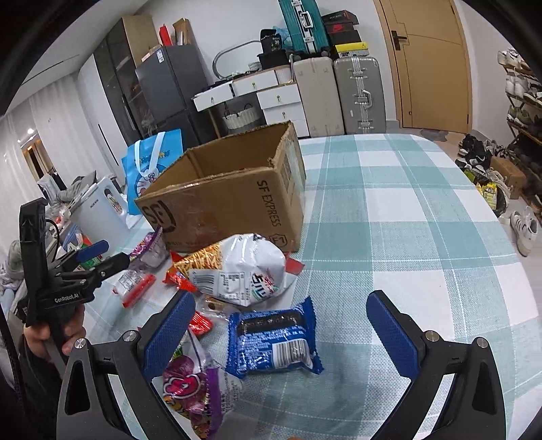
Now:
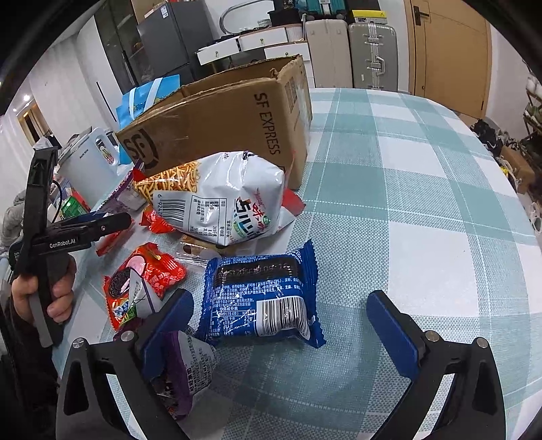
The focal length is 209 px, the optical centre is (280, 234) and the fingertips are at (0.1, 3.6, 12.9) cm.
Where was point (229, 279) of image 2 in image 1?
[250, 329]
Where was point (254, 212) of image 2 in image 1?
[266, 282]
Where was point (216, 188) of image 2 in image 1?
[236, 264]
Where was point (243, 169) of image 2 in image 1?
[255, 250]
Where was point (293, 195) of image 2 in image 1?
[294, 261]
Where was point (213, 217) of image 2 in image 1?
[235, 286]
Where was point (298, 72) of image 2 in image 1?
[290, 143]
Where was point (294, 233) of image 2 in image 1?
[297, 289]
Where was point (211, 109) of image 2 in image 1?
[222, 191]
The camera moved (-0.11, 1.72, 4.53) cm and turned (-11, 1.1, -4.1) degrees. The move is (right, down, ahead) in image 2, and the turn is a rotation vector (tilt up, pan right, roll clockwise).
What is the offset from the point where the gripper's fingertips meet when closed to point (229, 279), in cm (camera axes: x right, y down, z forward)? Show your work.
Same point in image 1: (250, 329)
Lens distortion: too large to triangulate
Estimated depth ≈ 12.1 cm
Right of the camera ≈ -3.1 cm
Down from the camera ≈ 2.7 cm
Offset = (right, down, depth) - fingertips = (-3.1, 2.7, 12.1) - (0.1, 3.6, 12.9) = (-3.2, -0.9, -0.8) cm
Between the fingers? maybe
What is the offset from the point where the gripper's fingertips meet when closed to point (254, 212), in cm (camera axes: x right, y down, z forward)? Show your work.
Same point in image 1: (266, 282)
Lens distortion: too large to triangulate
Estimated depth ≈ 10.9 cm
Right of the camera = (x - centre x) · depth / focal length = (254 - 280) · 10.9 / 209 = -1.4 cm
Down from the camera = (y - centre y) · depth / focal length = (212 - 234) · 10.9 / 209 = -1.1 cm
Offset = (right, down, depth) - fingertips = (-1.4, -1.1, 10.9) - (0.1, 3.6, 12.9) = (-1.5, -4.7, -2.0) cm
Between the fingers? no
